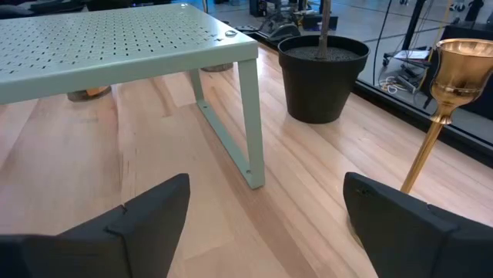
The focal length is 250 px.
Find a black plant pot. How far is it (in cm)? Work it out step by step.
Location: (322, 73)
Edge pixels: (283, 79), (356, 79)
Apparent size = 356 - 283 = 73 px
Actual size ≈ 9.3 cm
Depth = focal length × actual size / apparent size = 250 × 9.3 / 73 = 31.8 cm
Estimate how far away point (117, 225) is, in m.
0.06
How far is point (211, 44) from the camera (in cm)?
17.2
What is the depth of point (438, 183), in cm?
25.9
